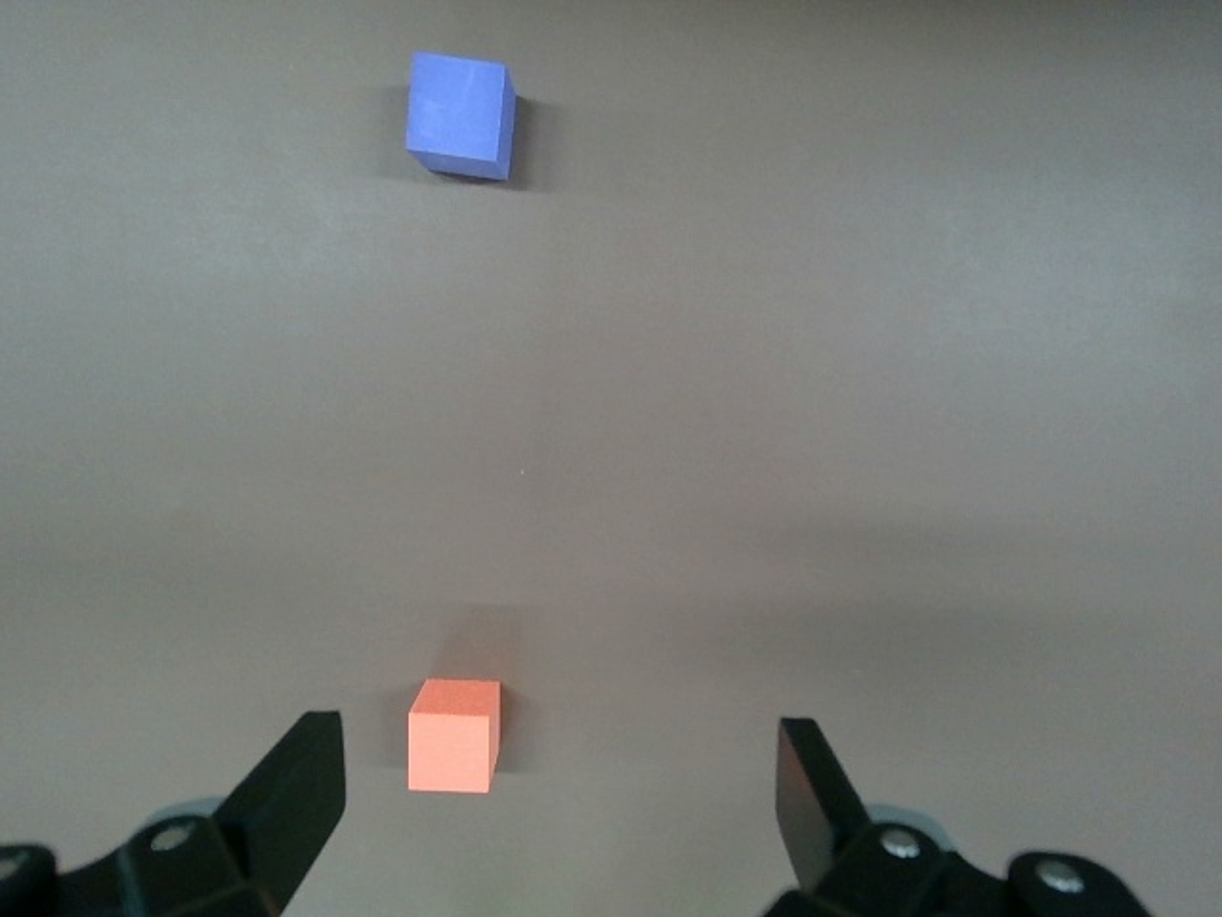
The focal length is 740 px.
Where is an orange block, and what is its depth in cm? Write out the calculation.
Location: (455, 736)
Endpoints: (451, 791), (456, 678)
Size in pixels = √((456 − 451)² + (791 − 678)²) = 113 px
True size ≈ 8.4 cm
Depth = focal length × true size ÷ size in pixels = 740 × 8.4 ÷ 113 = 55.0 cm
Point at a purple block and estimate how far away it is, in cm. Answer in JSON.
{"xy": [459, 115], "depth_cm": 47.4}
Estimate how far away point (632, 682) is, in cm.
60.4
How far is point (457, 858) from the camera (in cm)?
62.9
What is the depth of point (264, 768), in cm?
12.8
